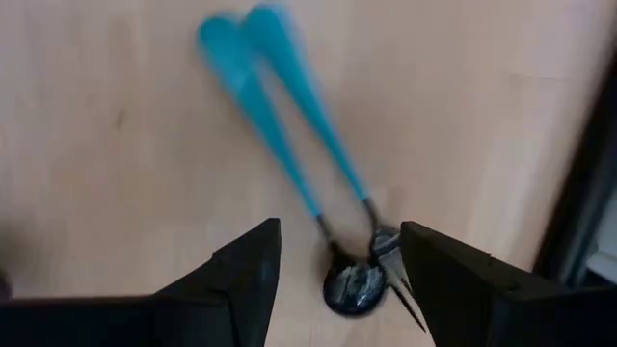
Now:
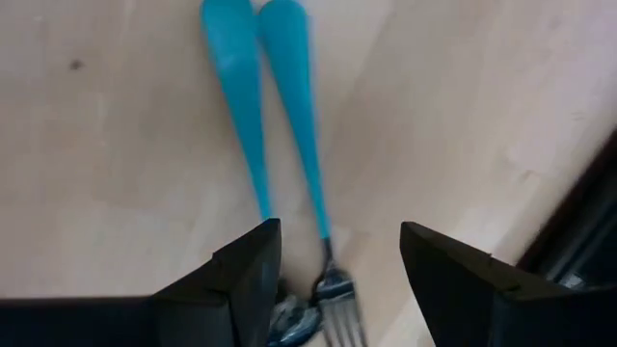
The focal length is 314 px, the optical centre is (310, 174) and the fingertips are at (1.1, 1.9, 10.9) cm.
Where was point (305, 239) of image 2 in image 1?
[348, 207]
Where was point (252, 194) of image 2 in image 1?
[288, 178]
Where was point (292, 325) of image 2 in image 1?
[361, 287]
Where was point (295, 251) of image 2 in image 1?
[343, 219]
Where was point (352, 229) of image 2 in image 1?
[387, 188]
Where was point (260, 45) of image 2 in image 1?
[258, 54]
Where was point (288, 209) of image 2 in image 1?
[324, 183]
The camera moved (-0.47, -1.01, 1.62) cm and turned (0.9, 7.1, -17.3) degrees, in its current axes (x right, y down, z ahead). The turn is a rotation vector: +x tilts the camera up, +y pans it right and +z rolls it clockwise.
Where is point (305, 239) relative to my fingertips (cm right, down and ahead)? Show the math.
Match in image 1: (348, 207)
Lens distortion: small
With the camera's turn undone = (348, 207) rotated by (-0.9, -7.1, 17.3) degrees = (297, 216)
Shift in y = 216 - 239 = -23 px
Pixels from centre = 216 - 174 = 42 px
Depth = (focal length · move down - pixels from centre · move ahead) / shift = (314 · (-1.01) - 42 · 1.62) / (-23) = (-317.14 - 68.04) / (-23) = -385.18 / (-23) = 16.7 cm
Right of the camera = (x - centre x) · depth / focal length = (305 - 310) · 16.7 / 314 = -0.3 cm
Down from the camera = (y - centre y) · depth / focal length = (239 - 174) · 16.7 / 314 = 3.5 cm
From the fingertips = (right, down, depth) - fingertips = (-0.3, 3.5, 16.7) - (1.1, 1.9, 10.9) = (-1.4, 1.6, 5.8) cm
Would closing now pinch that exact spot? no
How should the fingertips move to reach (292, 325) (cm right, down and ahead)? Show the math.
Match in image 1: (361, 287)
Lens distortion: small
With the camera's turn undone = (361, 287) rotated by (-0.9, -7.1, 17.3) degrees = (286, 296)
Shift in y = 296 - 325 = -29 px
Pixels from centre = 296 - 174 = 122 px
Depth = (focal length · move down - pixels from centre · move ahead) / shift = (314 · (-1.01) - 122 · 1.62) / (-29) = (-317.14 - 197.64) / (-29) = -514.78 / (-29) = 17.8 cm
Right of the camera = (x - centre x) · depth / focal length = (292 - 310) · 17.8 / 314 = -1.0 cm
Down from the camera = (y - centre y) · depth / focal length = (325 - 174) · 17.8 / 314 = 8.6 cm
From the fingertips = (right, down, depth) - fingertips = (-1.0, 8.6, 17.8) - (1.1, 1.9, 10.9) = (-2.1, 6.7, 6.9) cm
Would closing now pinch that exact spot? no
